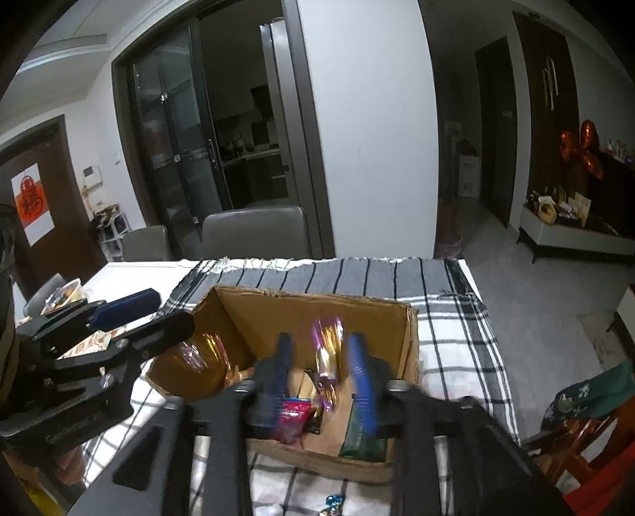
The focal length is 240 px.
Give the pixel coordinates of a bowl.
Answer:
[66, 294]

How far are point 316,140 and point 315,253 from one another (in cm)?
69.8

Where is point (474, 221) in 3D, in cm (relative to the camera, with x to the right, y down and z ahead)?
(162.8, -55.1, 220.0)

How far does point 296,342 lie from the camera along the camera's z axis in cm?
29.4

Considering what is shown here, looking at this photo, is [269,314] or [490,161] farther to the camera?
[490,161]

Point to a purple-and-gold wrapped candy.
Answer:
(328,365)

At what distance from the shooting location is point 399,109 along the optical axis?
0.92 m

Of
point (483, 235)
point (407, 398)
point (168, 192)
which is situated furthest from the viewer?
point (483, 235)

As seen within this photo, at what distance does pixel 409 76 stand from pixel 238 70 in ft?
9.92

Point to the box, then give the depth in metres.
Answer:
(318, 314), 0.250 metres

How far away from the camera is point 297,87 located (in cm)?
94.9

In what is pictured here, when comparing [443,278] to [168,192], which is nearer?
[443,278]

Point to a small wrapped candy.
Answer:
[333, 502]

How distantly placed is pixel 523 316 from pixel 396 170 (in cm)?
118.5

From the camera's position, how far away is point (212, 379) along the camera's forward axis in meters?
0.27

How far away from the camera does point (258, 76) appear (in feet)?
8.21

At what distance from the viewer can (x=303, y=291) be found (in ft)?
1.64

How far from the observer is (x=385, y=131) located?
1001mm

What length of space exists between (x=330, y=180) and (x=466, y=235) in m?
1.52

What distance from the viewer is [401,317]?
0.724 feet

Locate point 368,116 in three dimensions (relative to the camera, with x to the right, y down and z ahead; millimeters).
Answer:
(223, -746, 973)
